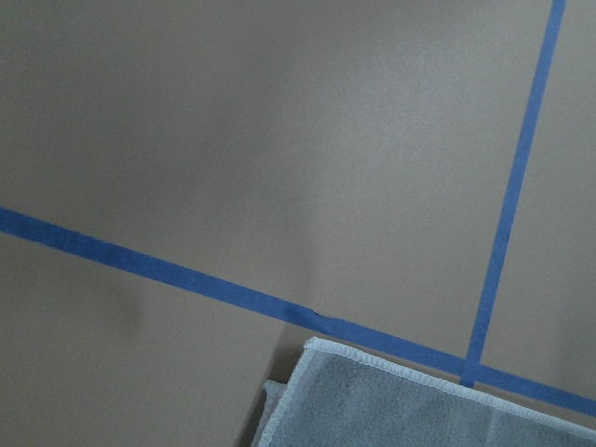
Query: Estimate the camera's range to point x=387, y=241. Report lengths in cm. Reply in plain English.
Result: Approximately 23.8 cm.
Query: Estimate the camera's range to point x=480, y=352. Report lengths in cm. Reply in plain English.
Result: Approximately 25.1 cm.
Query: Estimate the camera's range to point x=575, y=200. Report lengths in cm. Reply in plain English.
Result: Approximately 27.7 cm.
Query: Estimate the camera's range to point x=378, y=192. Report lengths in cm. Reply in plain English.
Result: Approximately 23.8 cm.
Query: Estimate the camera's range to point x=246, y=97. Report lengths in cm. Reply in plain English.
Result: Approximately 22.0 cm.
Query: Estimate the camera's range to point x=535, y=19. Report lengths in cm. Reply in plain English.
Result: Approximately 27.5 cm.
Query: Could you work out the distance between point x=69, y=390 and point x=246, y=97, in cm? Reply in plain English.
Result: Somewhere around 16.0 cm.
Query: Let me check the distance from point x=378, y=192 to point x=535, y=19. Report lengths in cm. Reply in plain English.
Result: Roughly 16.1 cm.
